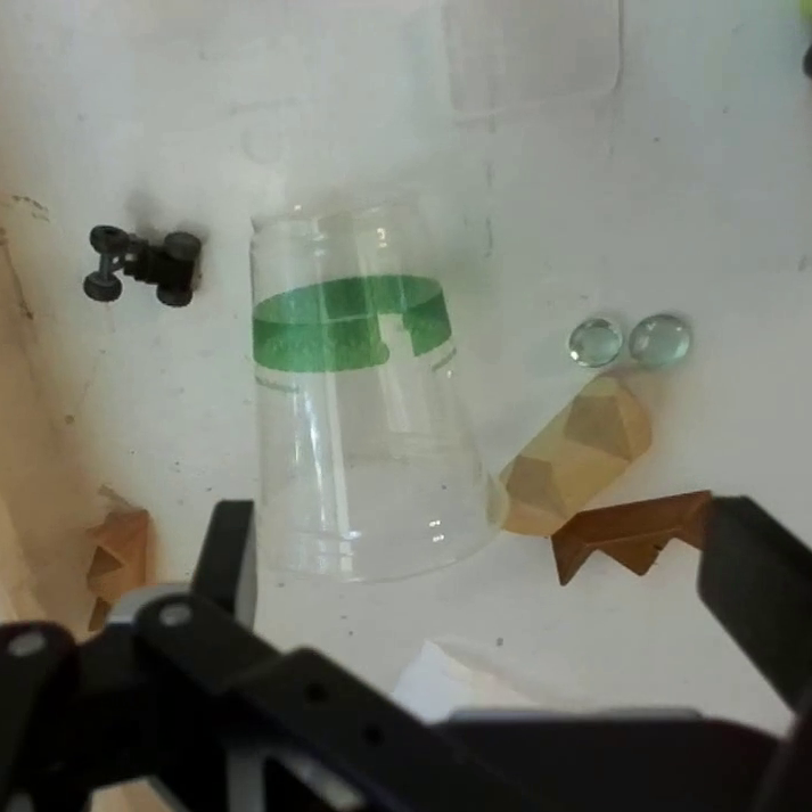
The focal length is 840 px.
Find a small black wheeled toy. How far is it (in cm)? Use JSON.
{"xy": [147, 264], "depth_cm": 29.3}
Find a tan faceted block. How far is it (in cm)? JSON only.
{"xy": [577, 456], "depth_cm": 30.4}
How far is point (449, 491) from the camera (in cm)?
34.2
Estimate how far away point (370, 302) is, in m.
0.256
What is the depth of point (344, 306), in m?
0.255
